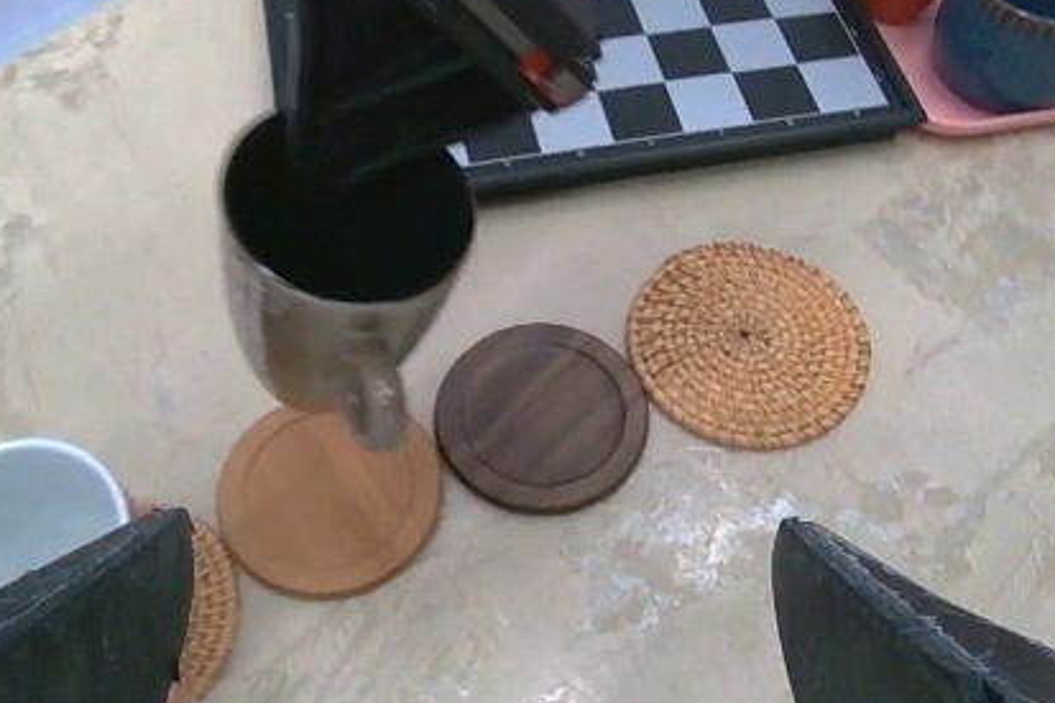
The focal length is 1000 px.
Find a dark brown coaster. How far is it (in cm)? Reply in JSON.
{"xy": [542, 417], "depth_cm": 41.8}
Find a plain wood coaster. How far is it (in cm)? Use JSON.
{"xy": [330, 502], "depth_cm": 39.7}
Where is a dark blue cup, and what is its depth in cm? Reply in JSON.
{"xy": [1030, 14], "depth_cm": 51.0}
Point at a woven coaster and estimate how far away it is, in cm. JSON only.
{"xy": [749, 343], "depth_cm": 44.0}
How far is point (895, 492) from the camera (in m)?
0.410
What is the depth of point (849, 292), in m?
0.461
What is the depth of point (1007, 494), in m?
0.410
